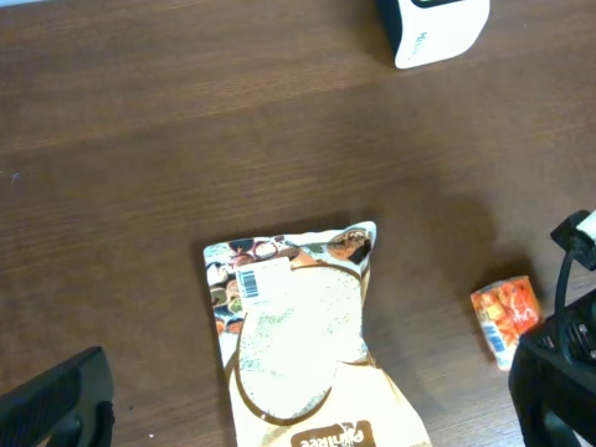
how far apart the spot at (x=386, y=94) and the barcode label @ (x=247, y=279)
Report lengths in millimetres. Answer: 233 mm
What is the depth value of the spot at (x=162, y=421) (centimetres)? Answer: 34 cm
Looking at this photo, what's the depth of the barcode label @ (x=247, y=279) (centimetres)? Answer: 36 cm
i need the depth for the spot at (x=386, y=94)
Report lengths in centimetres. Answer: 41 cm
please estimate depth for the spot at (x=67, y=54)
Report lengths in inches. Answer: 16 in
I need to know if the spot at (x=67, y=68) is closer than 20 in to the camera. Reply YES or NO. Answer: YES
